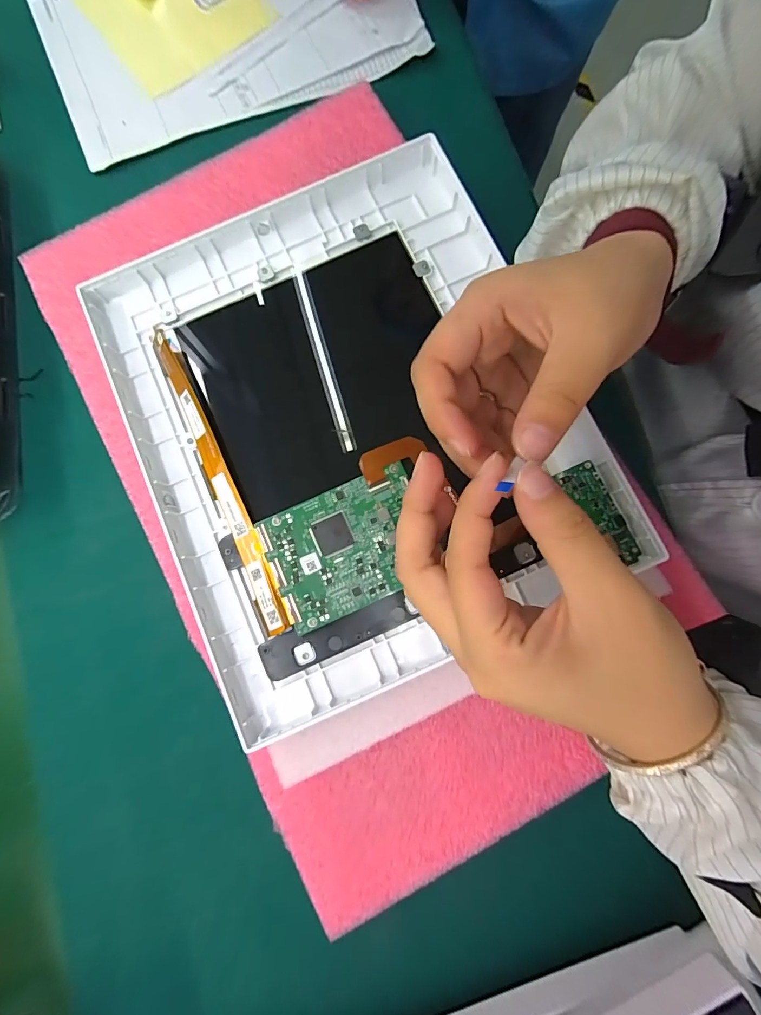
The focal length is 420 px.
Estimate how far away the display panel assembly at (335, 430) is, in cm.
26.6
